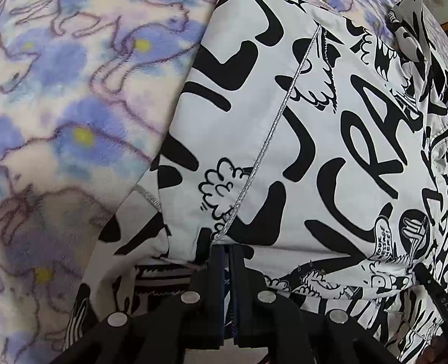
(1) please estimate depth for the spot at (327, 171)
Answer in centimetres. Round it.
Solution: 17cm
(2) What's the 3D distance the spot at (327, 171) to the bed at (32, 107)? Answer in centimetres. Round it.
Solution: 23cm
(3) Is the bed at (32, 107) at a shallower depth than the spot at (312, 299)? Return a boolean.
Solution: True
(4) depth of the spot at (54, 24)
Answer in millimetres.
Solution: 121mm
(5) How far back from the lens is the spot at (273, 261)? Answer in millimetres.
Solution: 157mm
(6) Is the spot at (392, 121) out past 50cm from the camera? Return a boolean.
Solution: False
